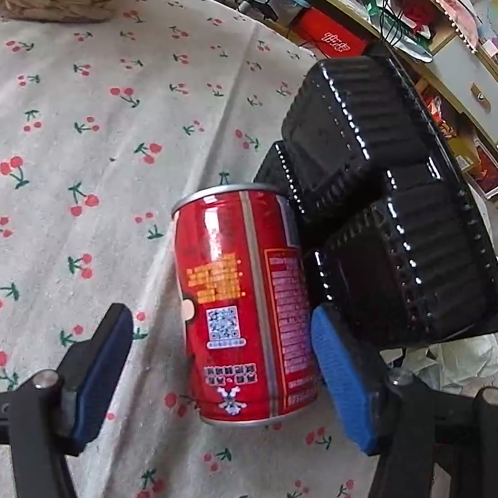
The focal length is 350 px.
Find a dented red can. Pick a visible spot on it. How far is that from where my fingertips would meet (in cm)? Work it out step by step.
Where the fingertips would meet: pixel (220, 314), depth ≈ 13.1 cm
Dented red can: pixel (240, 272), depth ≈ 11.1 cm
Forward = object depth − fingertip depth = 11.1 − 13.1 = -2.0 cm
Right of the fingertips ≈ 0.6 cm
Down from the fingertips ≈ -1.9 cm
Straight-line distance = √(forward² + right² + down²) = √((-2.0)² + 0.6² + (-1.9)²) = 2.8 cm
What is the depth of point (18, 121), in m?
0.144
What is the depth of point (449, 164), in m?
0.091
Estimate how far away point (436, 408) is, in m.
0.064
